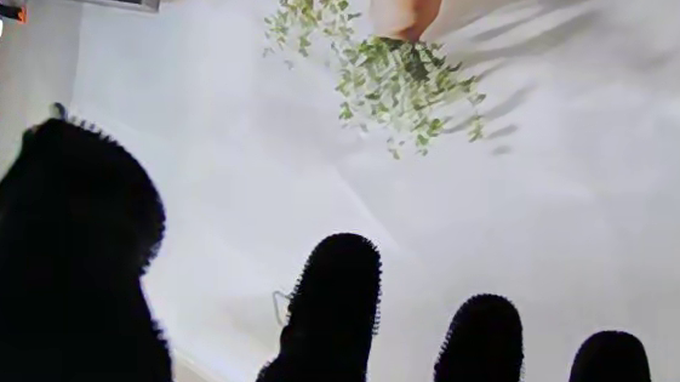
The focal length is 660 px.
Operator: Looking at this photo, what's the depth of the point at (130, 51)? [cm] Number only.
Robot: 85.2
Operator: Looking at this photo, what's the depth of the point at (245, 302)? [cm] Number only.
Robot: 75.3
Operator: Looking at this photo, what's the depth of the point at (257, 176)? [cm] Number only.
Robot: 74.0
Operator: Looking at this photo, what's the depth of the point at (193, 83)? [cm] Number only.
Robot: 79.1
Operator: Looking at this photo, what's the depth of the point at (546, 104)? [cm] Number only.
Robot: 52.3
Operator: Looking at this photo, what's the depth of the point at (172, 137)? [cm] Number only.
Robot: 81.5
Operator: What distance is the point at (350, 7) from the camera at? [cm] Number only.
Robot: 65.3
